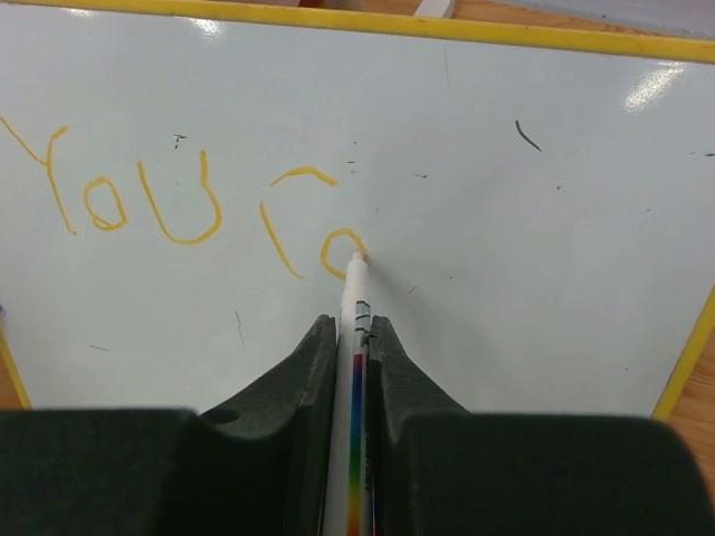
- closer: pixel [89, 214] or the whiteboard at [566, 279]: the whiteboard at [566, 279]
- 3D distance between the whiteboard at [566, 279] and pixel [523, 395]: 5.6 centimeters
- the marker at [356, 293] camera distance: 16.0 centimeters
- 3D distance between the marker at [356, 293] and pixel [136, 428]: 12.7 centimeters
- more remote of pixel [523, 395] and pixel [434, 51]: pixel [523, 395]
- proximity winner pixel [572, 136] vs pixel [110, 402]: pixel [572, 136]
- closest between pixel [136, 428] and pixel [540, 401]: pixel [136, 428]
